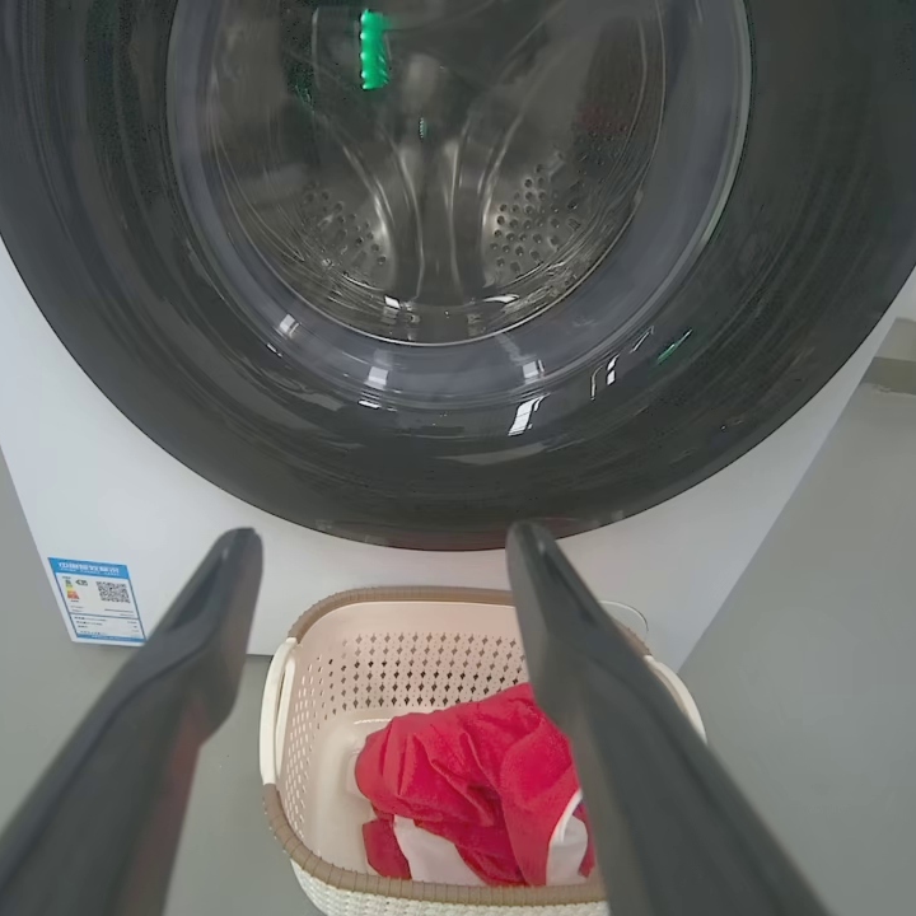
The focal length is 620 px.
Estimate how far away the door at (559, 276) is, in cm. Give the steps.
Physical size ≈ 47.7 cm
Edges: (19, 276), (909, 276)
Size in the image = 909 - 19 = 890 px
Distance = focal length · physical size / size in the image = 620 · 47.7 / 890 = 33.2 cm
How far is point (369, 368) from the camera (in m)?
0.420
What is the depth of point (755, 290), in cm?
35.8
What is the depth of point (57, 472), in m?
0.451
